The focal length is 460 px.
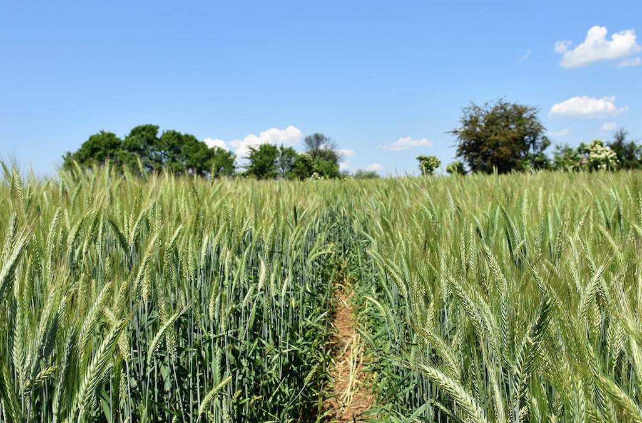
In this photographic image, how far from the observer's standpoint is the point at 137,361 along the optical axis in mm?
1744

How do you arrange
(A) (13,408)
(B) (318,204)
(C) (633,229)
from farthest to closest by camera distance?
(B) (318,204) > (C) (633,229) > (A) (13,408)

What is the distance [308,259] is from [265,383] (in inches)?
40.4

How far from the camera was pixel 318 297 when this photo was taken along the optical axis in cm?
377

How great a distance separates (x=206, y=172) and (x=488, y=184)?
2923 mm

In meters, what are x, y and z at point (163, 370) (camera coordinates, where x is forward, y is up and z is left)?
(1.72, -0.59, 0.58)

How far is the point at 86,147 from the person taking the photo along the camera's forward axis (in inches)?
1715

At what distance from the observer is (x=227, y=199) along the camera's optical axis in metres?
2.99

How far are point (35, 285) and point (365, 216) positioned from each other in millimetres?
3556

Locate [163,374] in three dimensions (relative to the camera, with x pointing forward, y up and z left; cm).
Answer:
(171, -60, 57)

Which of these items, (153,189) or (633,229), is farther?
(153,189)

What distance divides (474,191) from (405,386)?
2181 mm

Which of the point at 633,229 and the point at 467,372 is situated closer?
the point at 467,372

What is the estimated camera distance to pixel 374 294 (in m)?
2.89

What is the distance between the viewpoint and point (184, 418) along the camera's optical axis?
1422 mm

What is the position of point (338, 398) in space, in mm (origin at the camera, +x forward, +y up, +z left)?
(3008, -1230, -119)

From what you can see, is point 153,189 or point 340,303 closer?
point 153,189

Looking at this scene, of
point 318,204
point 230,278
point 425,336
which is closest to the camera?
point 425,336

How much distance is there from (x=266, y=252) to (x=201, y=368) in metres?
0.61

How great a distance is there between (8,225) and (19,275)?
629mm

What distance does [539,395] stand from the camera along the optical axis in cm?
82

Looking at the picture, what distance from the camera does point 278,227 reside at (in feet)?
9.56

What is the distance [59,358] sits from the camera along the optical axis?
0.85 metres
